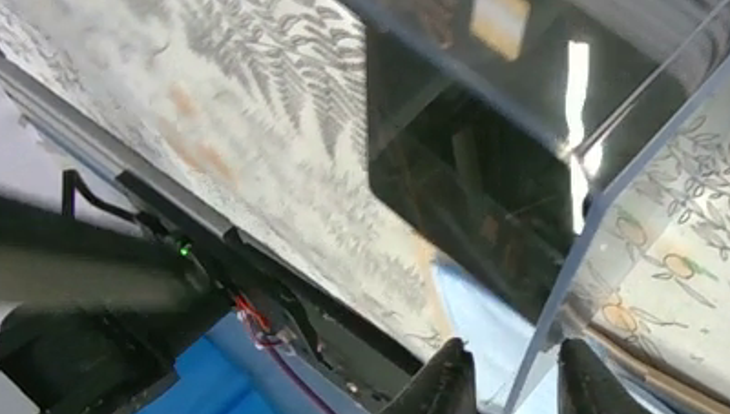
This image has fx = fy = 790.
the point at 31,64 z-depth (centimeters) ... 59.5
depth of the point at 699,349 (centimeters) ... 20.1
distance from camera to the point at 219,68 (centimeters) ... 33.3
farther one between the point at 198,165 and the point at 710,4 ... point at 198,165
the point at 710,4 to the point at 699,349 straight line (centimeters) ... 13.4
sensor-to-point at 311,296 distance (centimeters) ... 47.8
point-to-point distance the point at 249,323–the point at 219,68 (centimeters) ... 33.5
